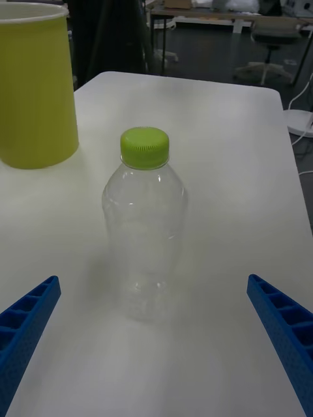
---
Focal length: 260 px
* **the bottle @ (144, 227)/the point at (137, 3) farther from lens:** the point at (137, 3)
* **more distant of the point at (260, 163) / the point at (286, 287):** the point at (260, 163)
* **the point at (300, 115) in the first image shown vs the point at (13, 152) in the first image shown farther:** the point at (300, 115) in the first image shown
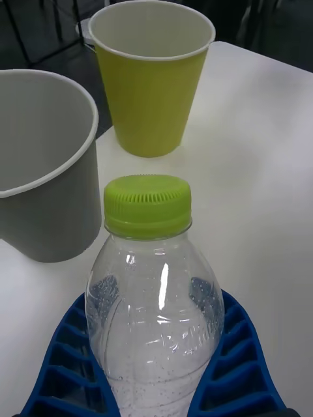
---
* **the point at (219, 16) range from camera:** 125.4 centimetres
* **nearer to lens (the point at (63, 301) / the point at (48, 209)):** the point at (48, 209)
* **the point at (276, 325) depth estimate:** 39.5 centimetres
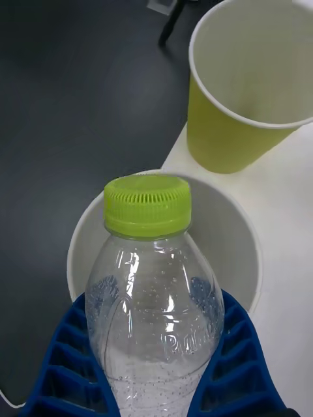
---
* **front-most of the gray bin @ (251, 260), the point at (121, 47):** the gray bin @ (251, 260)
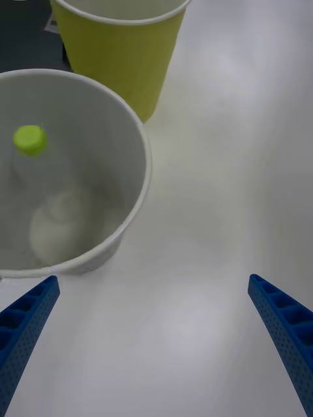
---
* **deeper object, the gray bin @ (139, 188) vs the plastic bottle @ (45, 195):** the plastic bottle
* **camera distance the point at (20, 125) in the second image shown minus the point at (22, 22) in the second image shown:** -201.4 centimetres
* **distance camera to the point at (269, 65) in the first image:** 310.3 centimetres
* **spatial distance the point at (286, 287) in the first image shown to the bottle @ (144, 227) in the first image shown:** 23.0 centimetres
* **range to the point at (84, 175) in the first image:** 46.9 centimetres
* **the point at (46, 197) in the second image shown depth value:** 26.3 centimetres
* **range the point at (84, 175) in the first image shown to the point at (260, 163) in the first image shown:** 34.0 centimetres
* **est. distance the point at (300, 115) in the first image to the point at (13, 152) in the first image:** 251.5 centimetres
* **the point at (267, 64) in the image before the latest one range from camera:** 43.0 centimetres
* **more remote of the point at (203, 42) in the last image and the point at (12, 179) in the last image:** the point at (203, 42) in the last image
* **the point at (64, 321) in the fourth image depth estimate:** 38.7 centimetres
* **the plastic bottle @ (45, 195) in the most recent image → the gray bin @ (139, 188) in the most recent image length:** 25.2 centimetres
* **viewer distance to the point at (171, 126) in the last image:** 53.7 centimetres
